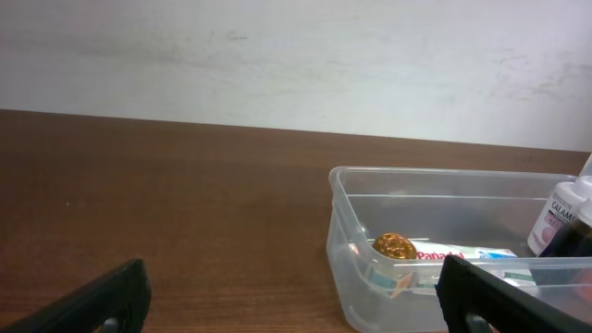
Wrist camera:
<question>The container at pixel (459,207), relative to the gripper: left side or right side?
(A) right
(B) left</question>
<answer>A</answer>
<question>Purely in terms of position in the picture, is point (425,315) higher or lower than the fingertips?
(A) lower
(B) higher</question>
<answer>A</answer>
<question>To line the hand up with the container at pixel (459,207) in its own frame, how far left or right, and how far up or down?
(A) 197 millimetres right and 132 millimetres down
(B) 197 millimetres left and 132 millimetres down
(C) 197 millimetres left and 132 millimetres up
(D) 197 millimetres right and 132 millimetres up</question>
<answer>A</answer>
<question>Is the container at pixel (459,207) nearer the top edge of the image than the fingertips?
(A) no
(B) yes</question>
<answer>B</answer>
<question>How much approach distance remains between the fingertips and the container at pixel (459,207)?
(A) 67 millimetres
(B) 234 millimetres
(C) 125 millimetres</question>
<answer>B</answer>
